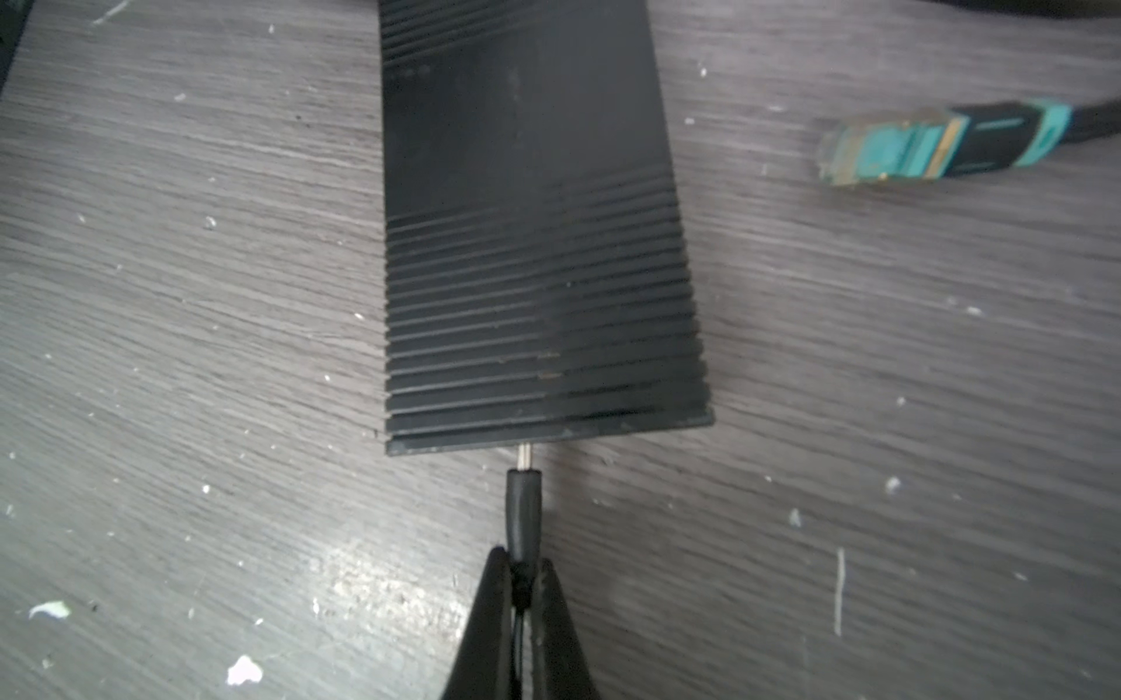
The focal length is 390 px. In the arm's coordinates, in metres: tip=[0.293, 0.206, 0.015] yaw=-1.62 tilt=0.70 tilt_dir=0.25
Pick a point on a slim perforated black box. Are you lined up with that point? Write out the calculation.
Slim perforated black box: at (543, 331)
Going straight down, the gripper lands at: (538, 570)
Gap right in the image ~ 0.007 m
Gap up in the image ~ 0.052 m
Image right, in the arm's axes = (cos(yaw), sin(yaw)) = (cos(-1.62), sin(-1.62)) = (-0.049, -0.999)
Image up, in the arm's axes = (-sin(yaw), cos(yaw)) = (0.999, -0.049)
Move = gap right * image right + gap up * image up = 0.007 * (-0.049, -0.999) + 0.052 * (0.999, -0.049) = (0.052, -0.010) m
Goal = tip + move = (0.293, 0.206) + (0.052, -0.010) = (0.345, 0.196) m
Distance to move = sqrt(0.052**2 + (-0.010)**2) = 0.053 m
Lined up (within 0.02 m)? 0.053 >= 0.02, so no
